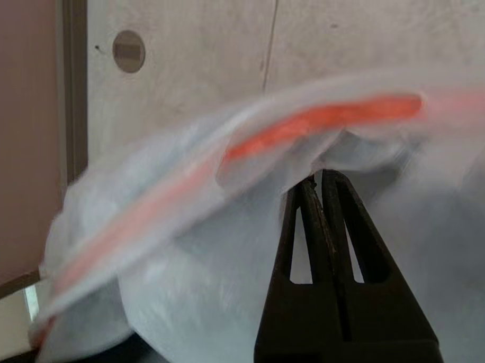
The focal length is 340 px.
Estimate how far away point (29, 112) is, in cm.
48.9
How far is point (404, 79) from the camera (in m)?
0.386
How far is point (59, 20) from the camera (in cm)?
48.8
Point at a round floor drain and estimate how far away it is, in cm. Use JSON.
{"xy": [128, 44], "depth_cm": 50.3}
